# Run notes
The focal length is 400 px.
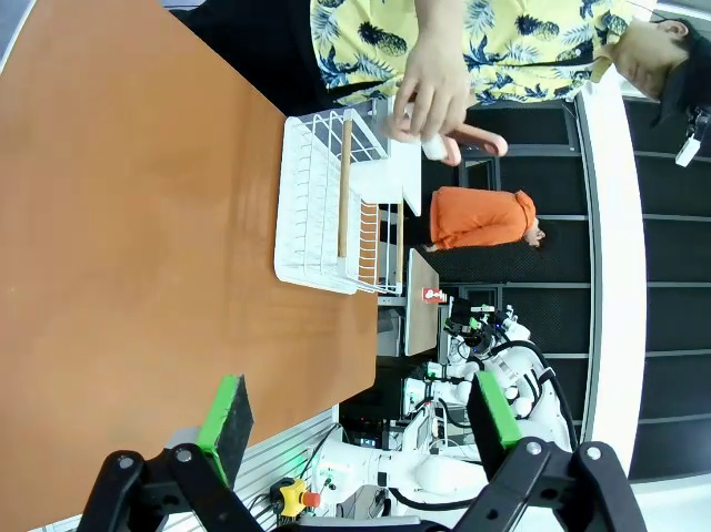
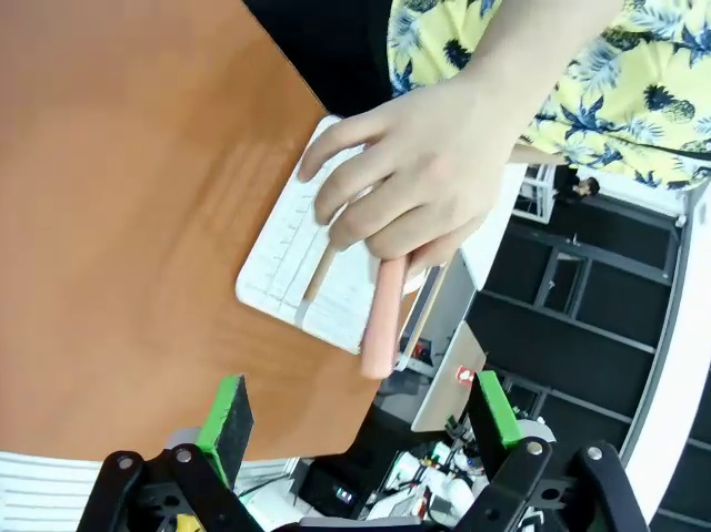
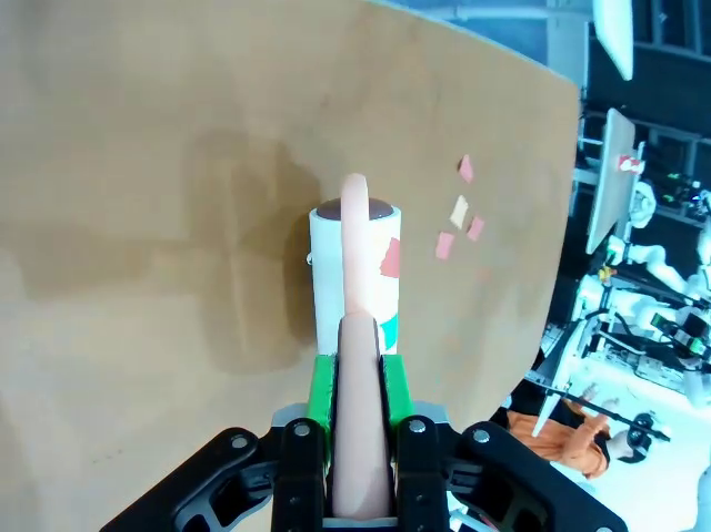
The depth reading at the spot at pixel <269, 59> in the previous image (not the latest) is 0.46 metres.
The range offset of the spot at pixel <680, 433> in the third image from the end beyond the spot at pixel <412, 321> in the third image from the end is 1.49 metres.
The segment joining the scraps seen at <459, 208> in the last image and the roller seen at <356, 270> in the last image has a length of 0.22 metres.
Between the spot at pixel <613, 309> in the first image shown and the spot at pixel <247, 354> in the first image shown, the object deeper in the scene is the spot at pixel <613, 309> in the first image shown.
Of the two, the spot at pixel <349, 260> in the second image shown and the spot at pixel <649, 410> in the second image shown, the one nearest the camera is the spot at pixel <349, 260> in the second image shown.
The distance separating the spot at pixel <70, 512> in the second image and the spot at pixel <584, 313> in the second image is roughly 5.22 metres.
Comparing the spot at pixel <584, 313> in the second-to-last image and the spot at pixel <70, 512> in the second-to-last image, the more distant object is the spot at pixel <584, 313> in the second-to-last image.
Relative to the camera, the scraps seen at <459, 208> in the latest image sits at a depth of 0.35 metres.
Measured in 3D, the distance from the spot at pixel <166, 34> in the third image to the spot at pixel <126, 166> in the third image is 0.06 metres.
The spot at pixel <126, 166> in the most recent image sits 0.14 metres from the camera.
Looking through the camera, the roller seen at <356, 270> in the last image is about 0.16 metres away.
